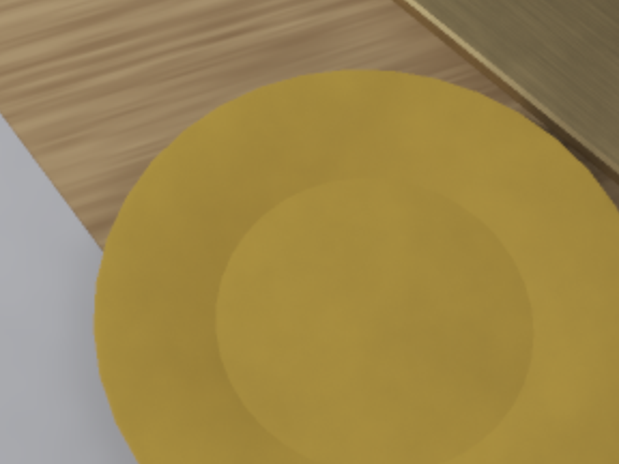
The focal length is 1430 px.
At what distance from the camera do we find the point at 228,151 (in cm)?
66.7

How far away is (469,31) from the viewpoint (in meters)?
0.71

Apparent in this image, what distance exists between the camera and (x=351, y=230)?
663 millimetres

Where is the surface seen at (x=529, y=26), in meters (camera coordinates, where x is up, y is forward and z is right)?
(0.103, 0.712, 0.110)

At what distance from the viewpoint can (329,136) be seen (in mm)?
677

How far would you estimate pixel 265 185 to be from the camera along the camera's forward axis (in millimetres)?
667

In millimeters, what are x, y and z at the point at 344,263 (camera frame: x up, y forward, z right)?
(-14, 656, 16)

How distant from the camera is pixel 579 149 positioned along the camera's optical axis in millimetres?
691

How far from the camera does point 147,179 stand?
0.65 meters

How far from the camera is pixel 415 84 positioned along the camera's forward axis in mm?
687

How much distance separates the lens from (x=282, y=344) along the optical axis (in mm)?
636
